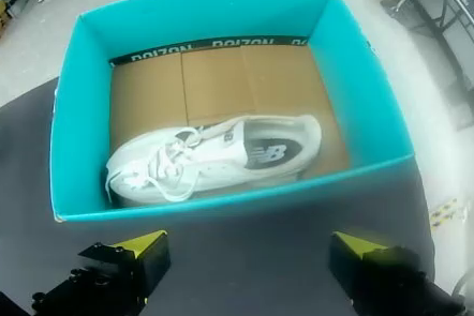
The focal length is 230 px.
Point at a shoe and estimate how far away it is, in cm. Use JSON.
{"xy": [169, 164], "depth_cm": 25.2}
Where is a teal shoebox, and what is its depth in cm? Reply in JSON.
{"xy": [222, 14], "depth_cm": 30.8}
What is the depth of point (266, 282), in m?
0.309
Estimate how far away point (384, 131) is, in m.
0.270
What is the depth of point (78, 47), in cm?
21.7
